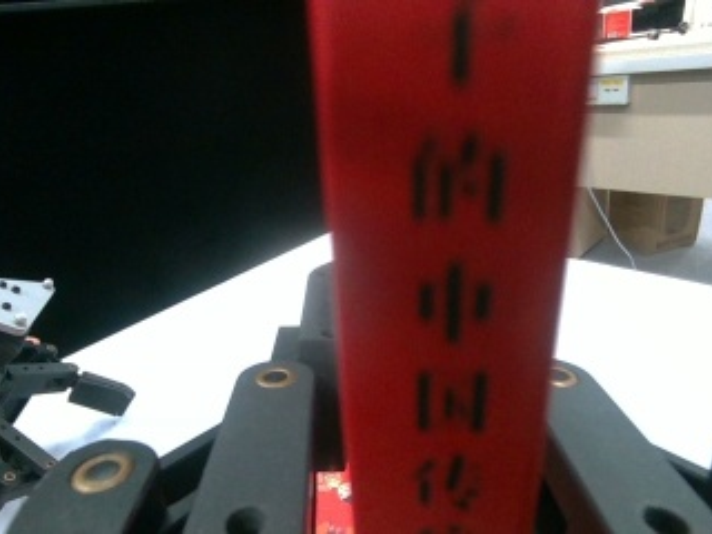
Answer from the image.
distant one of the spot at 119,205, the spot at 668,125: the spot at 668,125
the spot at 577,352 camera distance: 1.1 feet
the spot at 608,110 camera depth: 4.8 feet
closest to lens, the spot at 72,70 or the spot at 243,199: the spot at 72,70
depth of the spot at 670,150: 4.6 feet
